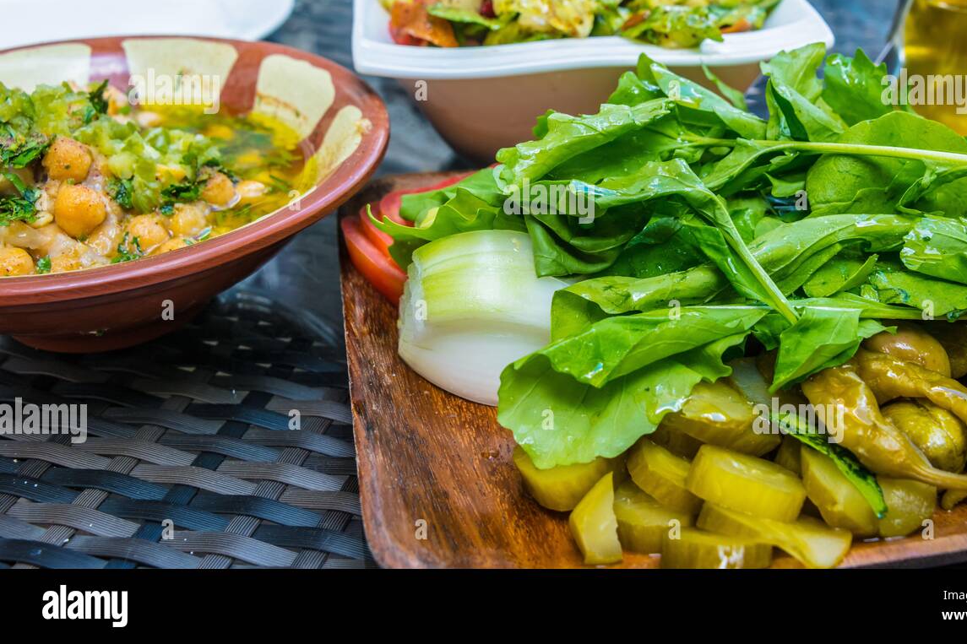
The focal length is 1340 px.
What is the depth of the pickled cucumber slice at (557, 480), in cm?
36.1
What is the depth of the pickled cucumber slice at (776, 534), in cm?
34.7
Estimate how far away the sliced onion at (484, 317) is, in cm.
40.0
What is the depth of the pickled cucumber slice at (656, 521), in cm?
35.4
